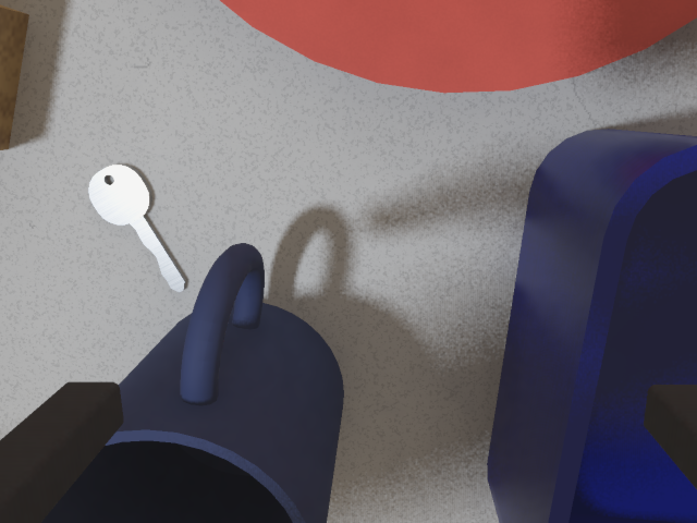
What's the range from the camera to the key at (132, 210)? In millimetres, please. Roughly is fine. Don't use digits.
two hundred twenty-six millimetres
What is the depth value of the bin at (677, 318)? In millimetres, please. Roughly is fine. Don't use digits.
two hundred twenty-four millimetres
How far back from the lens is the surface at (631, 157)? In millimetres, please. Roughly is fine. Don't use digits.
one hundred fifty-one millimetres
If I'm looking through this camera, how far away is the surface at (176, 470)? In millimetres, please. Roughly is fine. Don't use digits.
two hundred forty-one millimetres
